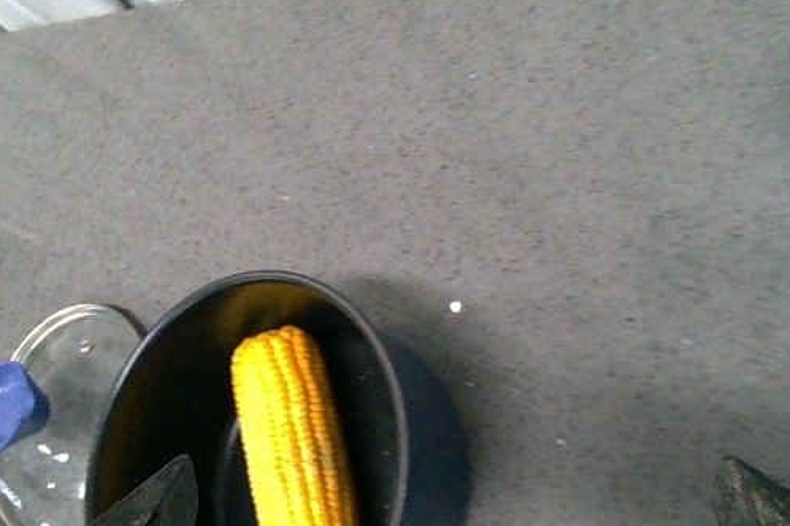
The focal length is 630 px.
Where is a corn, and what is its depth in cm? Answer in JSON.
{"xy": [291, 433], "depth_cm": 30.5}
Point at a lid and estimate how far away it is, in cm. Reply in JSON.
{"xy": [73, 355], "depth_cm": 46.5}
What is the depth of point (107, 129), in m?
0.54
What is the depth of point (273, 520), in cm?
29.6
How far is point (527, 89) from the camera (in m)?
0.35
